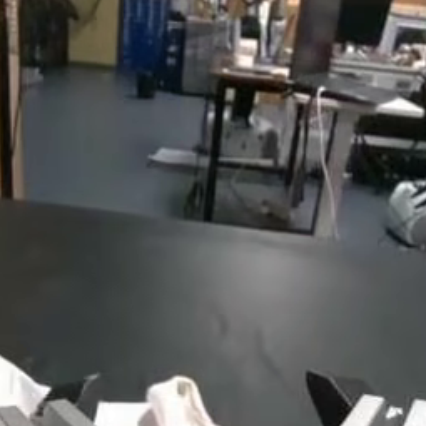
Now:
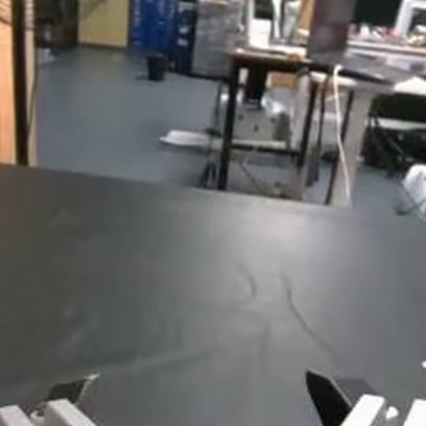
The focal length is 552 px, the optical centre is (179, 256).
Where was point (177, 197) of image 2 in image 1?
[159, 231]
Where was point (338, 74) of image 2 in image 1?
[321, 95]
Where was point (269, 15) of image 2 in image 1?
[256, 35]
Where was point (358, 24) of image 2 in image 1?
[343, 43]
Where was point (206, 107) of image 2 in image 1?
[194, 125]
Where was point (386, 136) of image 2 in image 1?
[372, 153]
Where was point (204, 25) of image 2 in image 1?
[193, 44]
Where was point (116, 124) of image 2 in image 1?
[104, 142]
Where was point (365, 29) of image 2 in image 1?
[350, 48]
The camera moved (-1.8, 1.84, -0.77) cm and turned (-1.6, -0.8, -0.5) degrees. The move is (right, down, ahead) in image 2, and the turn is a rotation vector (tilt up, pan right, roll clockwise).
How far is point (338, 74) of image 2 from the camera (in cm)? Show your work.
In image 1: (321, 95)
Lens distortion: small
Corrected for the turn = (321, 95) rotated by (1.6, 0.8, 0.5) degrees = (332, 79)
Shift in x = 332 − 338 = -6 px, too small to triangulate
Estimated depth ≈ 148.0 cm
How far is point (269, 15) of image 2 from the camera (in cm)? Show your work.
In image 1: (256, 35)
Lens distortion: small
Corrected for the turn = (256, 35) rotated by (1.6, 0.8, 0.5) degrees = (267, 17)
Shift in x = 267 − 269 = -2 px, too small to triangulate
Estimated depth ≈ 394.2 cm
